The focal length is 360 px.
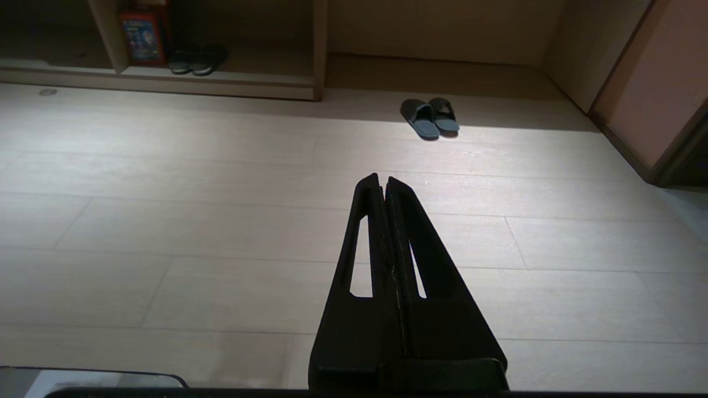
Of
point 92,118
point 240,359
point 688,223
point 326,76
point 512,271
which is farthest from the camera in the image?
point 326,76

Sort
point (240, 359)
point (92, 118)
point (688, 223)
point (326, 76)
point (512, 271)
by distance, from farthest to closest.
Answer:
point (326, 76) > point (92, 118) > point (688, 223) > point (512, 271) > point (240, 359)

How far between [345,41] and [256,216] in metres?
1.242

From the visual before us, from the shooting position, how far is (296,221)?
1009 mm

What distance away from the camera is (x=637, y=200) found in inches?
46.08

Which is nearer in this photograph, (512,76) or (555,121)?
(555,121)

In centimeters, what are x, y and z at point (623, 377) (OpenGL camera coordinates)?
(55.9, -37.3, -73.6)

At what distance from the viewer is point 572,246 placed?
100.3 cm

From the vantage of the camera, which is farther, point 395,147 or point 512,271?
point 395,147

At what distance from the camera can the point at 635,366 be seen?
75.6 cm

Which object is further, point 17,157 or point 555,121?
point 555,121

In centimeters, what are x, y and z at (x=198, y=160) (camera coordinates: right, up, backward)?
(-52.0, 13.0, -117.7)

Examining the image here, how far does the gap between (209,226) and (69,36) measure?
1.437 m

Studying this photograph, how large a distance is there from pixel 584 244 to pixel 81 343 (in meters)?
1.258

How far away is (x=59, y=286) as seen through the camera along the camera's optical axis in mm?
807

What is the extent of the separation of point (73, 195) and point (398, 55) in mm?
1566

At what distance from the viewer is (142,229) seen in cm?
94.8

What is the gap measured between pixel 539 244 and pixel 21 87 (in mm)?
2018

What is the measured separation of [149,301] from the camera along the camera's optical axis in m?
0.796

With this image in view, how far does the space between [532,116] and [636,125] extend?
366 mm

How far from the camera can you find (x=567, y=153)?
135.3 cm

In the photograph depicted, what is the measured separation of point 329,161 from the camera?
4.020 feet

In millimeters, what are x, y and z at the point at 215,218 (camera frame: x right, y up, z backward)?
(-392, -51, -994)
